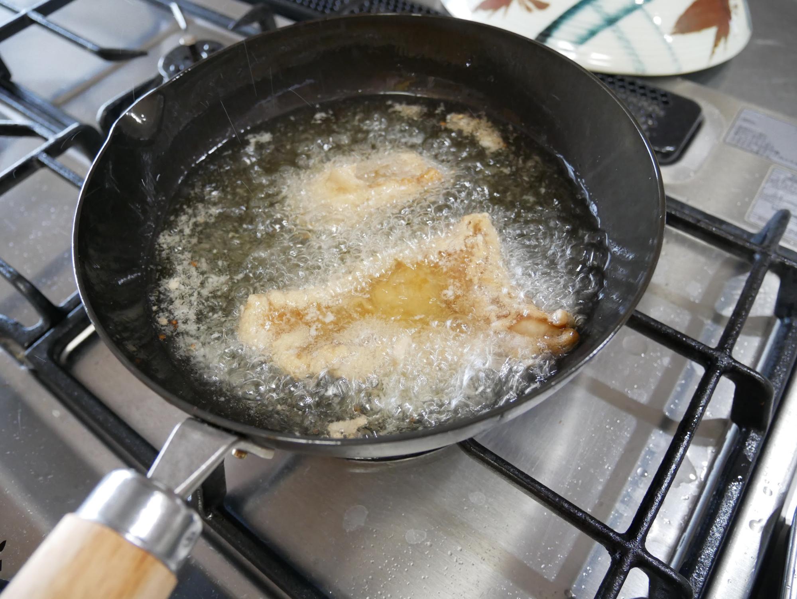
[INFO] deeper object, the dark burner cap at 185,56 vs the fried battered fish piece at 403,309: dark burner cap
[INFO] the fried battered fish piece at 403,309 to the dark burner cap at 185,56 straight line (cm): 22.4
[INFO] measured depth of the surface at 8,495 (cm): 30.6
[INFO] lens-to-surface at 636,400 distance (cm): 33.2
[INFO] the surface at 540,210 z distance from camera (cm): 36.2
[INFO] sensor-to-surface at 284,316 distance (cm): 32.2
